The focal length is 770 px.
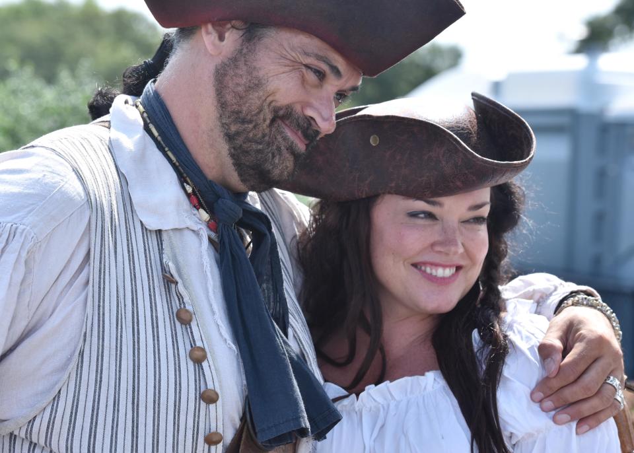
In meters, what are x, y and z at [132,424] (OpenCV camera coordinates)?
(-0.43, 0.46, 1.79)

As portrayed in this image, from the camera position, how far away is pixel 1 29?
42875 mm

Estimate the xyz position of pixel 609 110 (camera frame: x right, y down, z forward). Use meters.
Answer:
(2.75, -1.09, 7.22)

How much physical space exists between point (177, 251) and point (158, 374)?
1.03 ft

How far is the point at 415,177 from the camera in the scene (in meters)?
2.55

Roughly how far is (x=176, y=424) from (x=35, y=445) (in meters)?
0.32

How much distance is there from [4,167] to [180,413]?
707mm

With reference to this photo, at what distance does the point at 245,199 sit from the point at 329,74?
440mm

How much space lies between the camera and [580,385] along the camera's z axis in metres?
2.32

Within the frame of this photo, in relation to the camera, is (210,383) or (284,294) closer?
(210,383)

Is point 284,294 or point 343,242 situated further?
point 343,242

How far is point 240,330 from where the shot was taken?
6.42ft

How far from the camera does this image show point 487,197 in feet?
8.63

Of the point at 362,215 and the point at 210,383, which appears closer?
the point at 210,383

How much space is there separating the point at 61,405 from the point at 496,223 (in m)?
1.74

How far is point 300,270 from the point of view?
110 inches

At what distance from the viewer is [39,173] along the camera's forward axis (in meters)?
1.77

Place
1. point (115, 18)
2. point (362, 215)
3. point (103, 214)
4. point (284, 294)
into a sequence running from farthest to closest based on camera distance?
1. point (115, 18)
2. point (362, 215)
3. point (284, 294)
4. point (103, 214)

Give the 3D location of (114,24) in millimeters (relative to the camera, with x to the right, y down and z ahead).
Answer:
(-12899, -12857, 48938)

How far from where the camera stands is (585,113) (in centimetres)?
733

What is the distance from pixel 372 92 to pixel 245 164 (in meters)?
31.9

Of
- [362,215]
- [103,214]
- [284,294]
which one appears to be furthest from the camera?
[362,215]

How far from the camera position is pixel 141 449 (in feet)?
5.87
